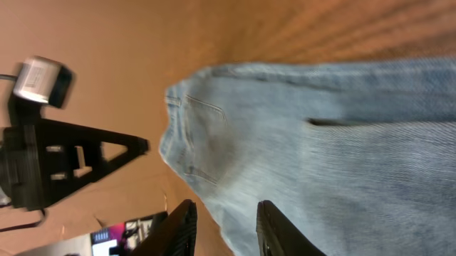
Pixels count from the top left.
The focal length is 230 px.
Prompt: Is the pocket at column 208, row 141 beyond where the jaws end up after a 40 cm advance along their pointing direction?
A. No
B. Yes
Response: A

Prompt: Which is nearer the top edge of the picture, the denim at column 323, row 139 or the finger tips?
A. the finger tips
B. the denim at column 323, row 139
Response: B

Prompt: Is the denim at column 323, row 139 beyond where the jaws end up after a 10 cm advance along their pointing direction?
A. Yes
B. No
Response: B

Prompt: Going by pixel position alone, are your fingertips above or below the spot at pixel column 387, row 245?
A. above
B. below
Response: A

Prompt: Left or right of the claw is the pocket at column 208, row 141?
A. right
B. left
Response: B

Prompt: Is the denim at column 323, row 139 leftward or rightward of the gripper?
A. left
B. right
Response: B

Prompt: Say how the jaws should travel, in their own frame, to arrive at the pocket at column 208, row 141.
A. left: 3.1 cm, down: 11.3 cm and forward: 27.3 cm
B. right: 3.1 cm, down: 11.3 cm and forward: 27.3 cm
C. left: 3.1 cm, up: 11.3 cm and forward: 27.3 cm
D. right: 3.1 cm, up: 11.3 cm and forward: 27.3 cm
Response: A

